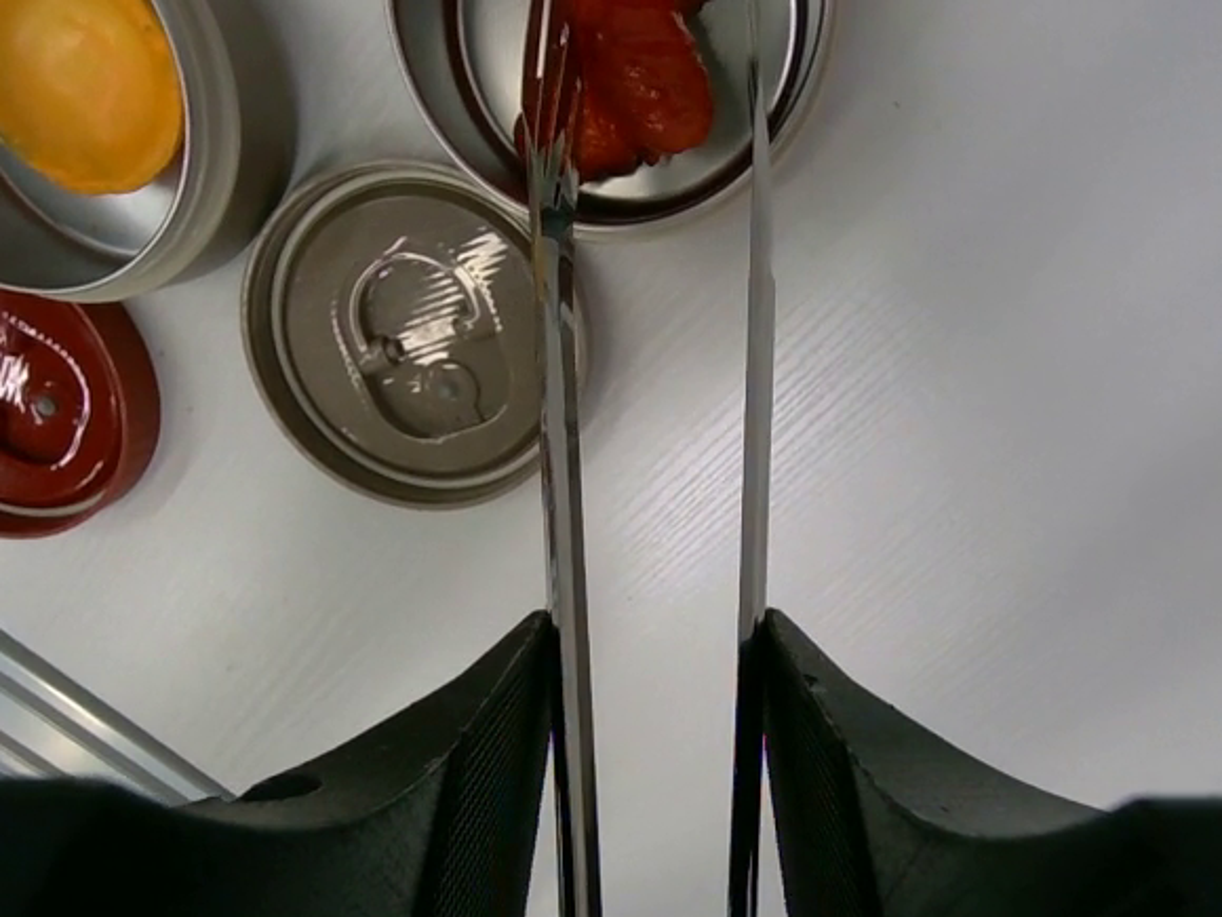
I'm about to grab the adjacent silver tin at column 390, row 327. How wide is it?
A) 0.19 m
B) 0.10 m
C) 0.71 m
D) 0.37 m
B
